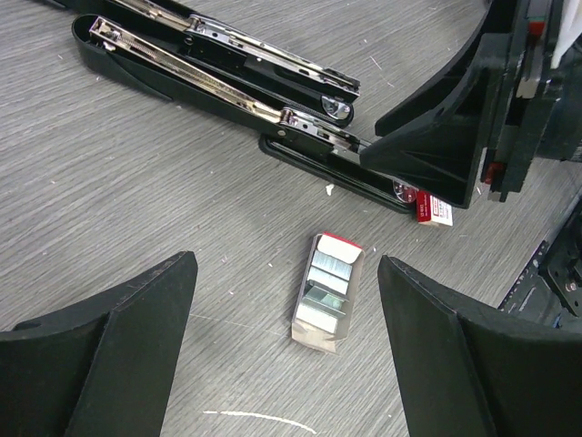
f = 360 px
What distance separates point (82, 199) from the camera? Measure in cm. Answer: About 22 cm from the camera.
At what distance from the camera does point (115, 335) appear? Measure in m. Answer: I'd say 0.08 m.
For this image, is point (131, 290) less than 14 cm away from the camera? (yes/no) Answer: yes
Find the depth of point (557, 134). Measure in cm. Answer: It's about 17 cm away.
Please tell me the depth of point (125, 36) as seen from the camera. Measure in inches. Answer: That's 9 in.
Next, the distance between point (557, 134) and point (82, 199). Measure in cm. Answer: Estimated: 26 cm.
